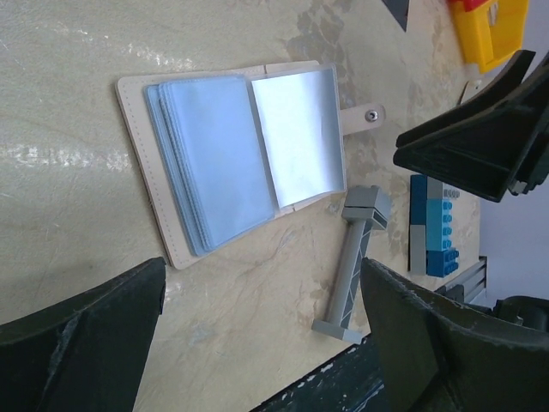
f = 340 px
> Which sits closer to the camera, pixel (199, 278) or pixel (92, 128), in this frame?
Pixel (92, 128)
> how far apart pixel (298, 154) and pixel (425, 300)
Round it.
16 cm
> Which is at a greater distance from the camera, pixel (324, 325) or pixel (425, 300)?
Pixel (324, 325)
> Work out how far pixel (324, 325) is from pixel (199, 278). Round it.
13 cm
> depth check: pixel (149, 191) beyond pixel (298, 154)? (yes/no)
No
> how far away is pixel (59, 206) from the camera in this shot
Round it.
15 cm
